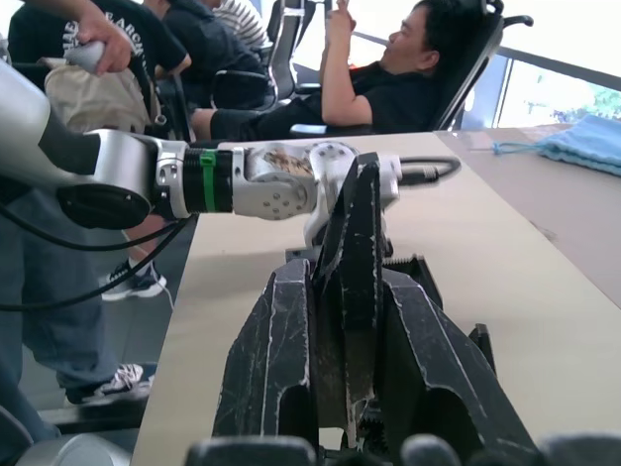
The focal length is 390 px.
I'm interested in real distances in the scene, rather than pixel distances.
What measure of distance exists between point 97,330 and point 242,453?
1.050 m

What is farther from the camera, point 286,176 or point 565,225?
point 565,225

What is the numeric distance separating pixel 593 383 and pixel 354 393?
0.290 metres

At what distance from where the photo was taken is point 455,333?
0.066 m

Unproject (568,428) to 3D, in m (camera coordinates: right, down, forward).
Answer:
(0.167, 0.126, 0.248)

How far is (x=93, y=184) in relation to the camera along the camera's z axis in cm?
28.7

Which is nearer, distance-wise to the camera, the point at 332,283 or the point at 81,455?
the point at 332,283

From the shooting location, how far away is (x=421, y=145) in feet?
2.193

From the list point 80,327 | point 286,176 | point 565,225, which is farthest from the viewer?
point 80,327

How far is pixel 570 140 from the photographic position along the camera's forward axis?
61.2cm

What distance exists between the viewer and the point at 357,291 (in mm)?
73

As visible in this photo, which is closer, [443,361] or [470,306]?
[443,361]

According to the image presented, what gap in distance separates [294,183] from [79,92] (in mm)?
1139

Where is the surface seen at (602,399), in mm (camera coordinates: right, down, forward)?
(202, 115, 265)

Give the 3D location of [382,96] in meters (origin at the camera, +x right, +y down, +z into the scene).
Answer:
(0.197, -0.367, 1.046)

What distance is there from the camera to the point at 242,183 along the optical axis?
0.325m

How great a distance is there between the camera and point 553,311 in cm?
33.5

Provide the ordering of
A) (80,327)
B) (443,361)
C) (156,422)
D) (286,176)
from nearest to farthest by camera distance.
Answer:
(443,361)
(156,422)
(286,176)
(80,327)

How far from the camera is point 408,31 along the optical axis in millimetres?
1108

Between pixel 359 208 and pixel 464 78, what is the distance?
111.2 centimetres

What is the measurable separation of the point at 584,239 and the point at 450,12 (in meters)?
0.862

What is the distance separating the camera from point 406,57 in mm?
1129

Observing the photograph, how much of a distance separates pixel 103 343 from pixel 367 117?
0.892m
